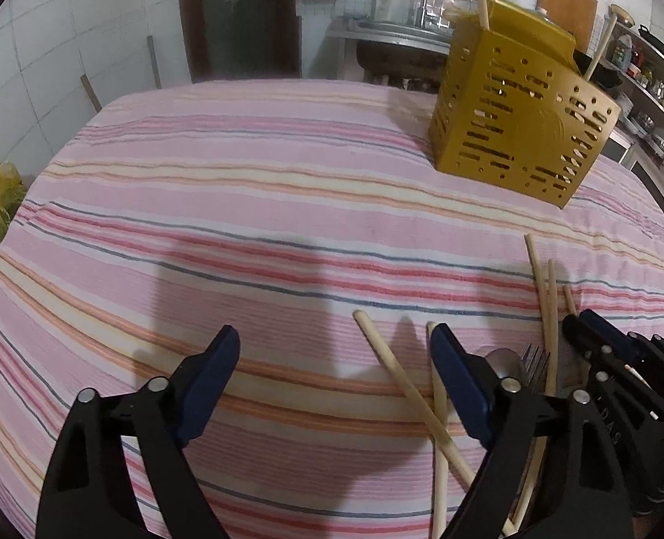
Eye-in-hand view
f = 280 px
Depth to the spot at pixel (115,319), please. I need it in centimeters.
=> Roughly 12.6cm.
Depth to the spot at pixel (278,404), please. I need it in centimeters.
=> Roughly 11.5cm.
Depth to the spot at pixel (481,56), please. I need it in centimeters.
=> Roughly 12.4cm.
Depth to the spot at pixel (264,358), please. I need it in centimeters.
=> Roughly 12.7cm.
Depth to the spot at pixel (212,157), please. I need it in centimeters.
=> Roughly 20.5cm.
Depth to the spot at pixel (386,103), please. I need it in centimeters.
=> Roughly 27.1cm.
